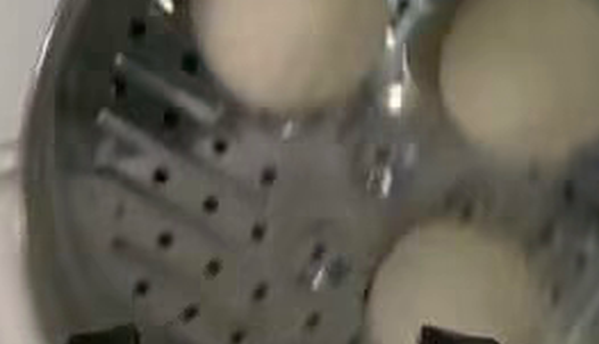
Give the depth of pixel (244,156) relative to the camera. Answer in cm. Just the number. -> 31.1
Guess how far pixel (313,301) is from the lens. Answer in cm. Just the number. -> 33.5
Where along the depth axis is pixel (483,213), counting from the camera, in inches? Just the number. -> 13.6
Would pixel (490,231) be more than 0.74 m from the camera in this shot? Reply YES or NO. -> NO.
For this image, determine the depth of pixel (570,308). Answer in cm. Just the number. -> 36.9
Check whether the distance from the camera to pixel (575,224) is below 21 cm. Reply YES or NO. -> NO.
